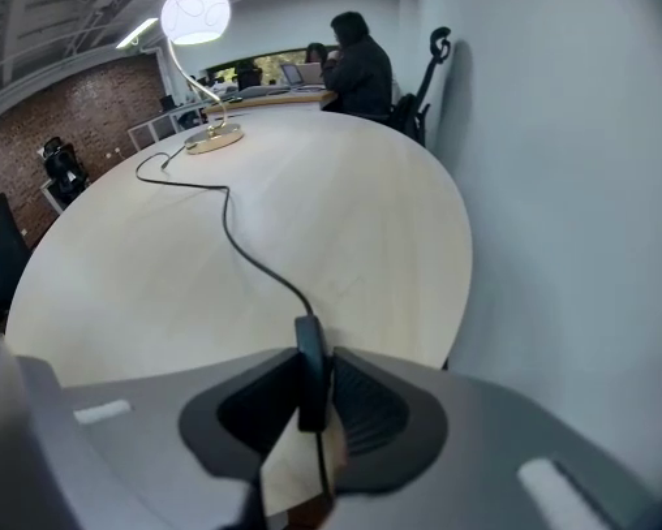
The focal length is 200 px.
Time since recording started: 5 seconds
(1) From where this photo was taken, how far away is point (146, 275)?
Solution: 14.7 cm
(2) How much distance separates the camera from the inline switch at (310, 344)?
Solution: 10.8 cm
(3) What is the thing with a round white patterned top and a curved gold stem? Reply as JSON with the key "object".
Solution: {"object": "table lamp"}
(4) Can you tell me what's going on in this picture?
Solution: A gripper holds a black piece on a cord that runs across a pale rounded table, in an office-like room with someone sitting in the background.
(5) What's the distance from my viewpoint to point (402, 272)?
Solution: 15.2 cm
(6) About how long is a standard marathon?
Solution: About 42.2 kilometres
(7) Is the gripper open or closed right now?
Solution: It is closed on a black piece attached to the cord.
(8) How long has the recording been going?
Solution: It has been going for 5 seconds.
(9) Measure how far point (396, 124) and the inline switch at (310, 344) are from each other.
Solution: 127.9 cm
